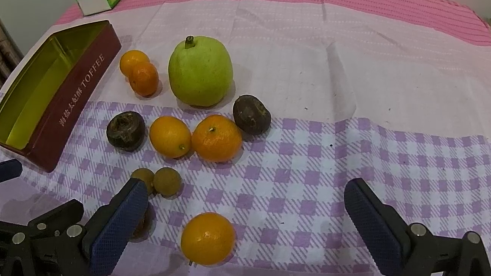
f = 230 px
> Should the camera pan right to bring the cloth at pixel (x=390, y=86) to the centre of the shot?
yes
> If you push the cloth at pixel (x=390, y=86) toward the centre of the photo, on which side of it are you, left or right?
right
